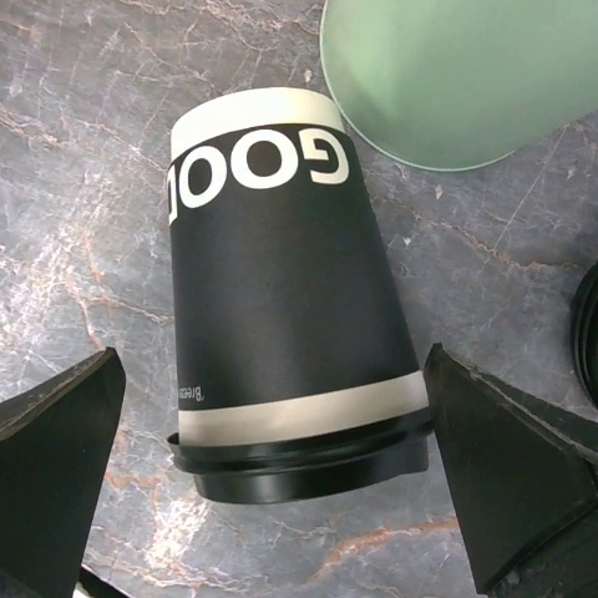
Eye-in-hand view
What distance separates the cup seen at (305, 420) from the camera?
14.1 centimetres.

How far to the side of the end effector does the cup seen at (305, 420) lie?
Right: 0.9 centimetres.

